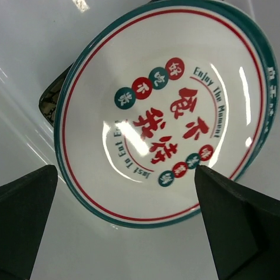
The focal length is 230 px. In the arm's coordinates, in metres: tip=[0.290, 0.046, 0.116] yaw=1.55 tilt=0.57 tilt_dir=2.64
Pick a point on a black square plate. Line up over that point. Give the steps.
Black square plate: pixel (48, 101)
Where the gripper would land: (109, 140)
Gap right in the image ≈ -0.047 m
Gap up in the image ≈ 0.032 m
Image right, in the arm's axes = (cos(yaw), sin(yaw)) = (cos(1.55), sin(1.55)) = (0.021, 1.000)
Image up, in the arm's axes = (-sin(yaw), cos(yaw)) = (-1.000, 0.021)
Move = gap right × image right + gap up × image up = -0.047 × (0.021, 1.000) + 0.032 × (-1.000, 0.021) = (-0.033, -0.046) m
Target = tip + move = (0.290, 0.046) + (-0.033, -0.046) = (0.257, 0.000) m
Distance to move = √((-0.033)² + (-0.046)²) = 0.057 m
Lined up before moving (within 0.02 m)? 0.057 ≥ 0.02, so no
